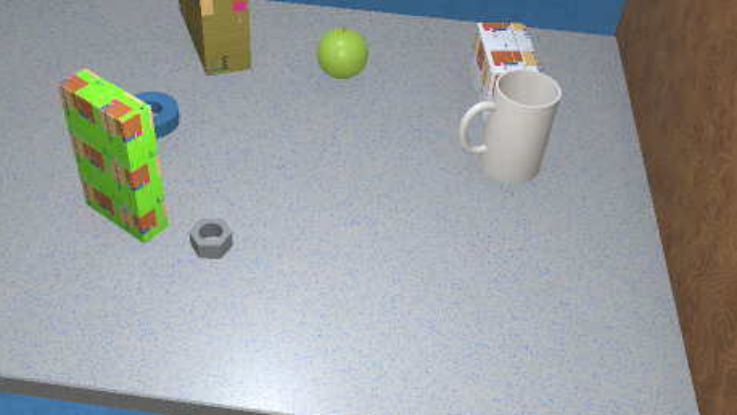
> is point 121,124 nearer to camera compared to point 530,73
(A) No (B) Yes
B
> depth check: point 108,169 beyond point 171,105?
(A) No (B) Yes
A
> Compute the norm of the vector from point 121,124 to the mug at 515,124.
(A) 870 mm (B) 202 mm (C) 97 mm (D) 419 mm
D
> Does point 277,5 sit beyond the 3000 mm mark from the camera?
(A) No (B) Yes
A
